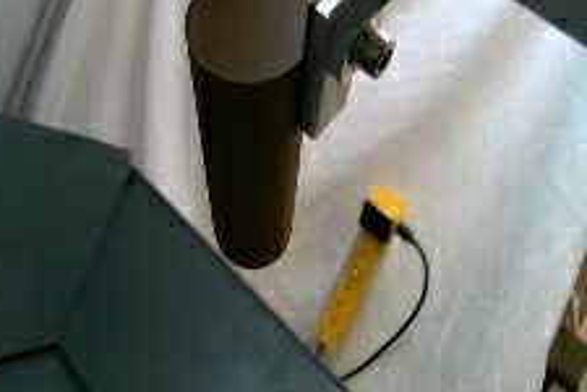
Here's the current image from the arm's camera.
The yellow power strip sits 49.7 centimeters from the camera.
